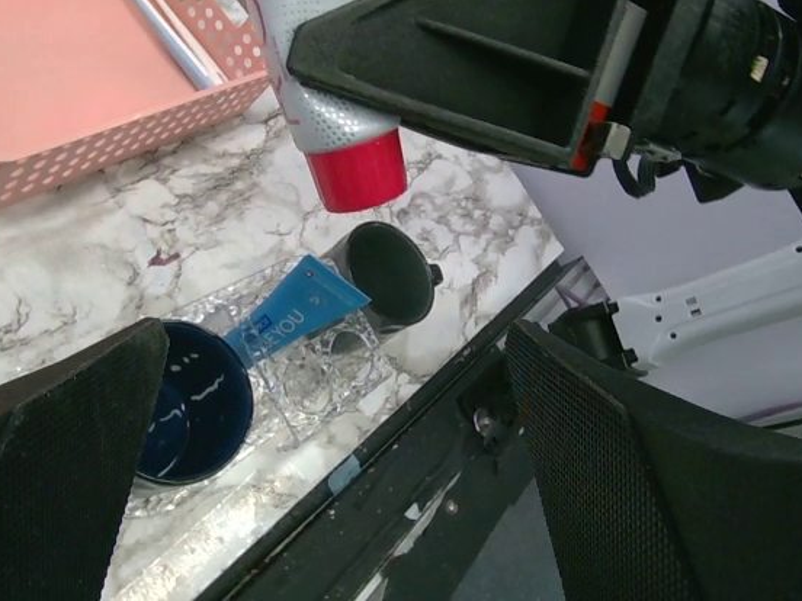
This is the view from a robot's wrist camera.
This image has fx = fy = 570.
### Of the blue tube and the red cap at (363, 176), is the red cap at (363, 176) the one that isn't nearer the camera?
No

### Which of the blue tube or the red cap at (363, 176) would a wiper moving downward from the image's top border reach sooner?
The red cap

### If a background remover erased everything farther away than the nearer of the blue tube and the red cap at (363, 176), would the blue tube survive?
No

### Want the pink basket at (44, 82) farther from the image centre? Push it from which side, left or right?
Right

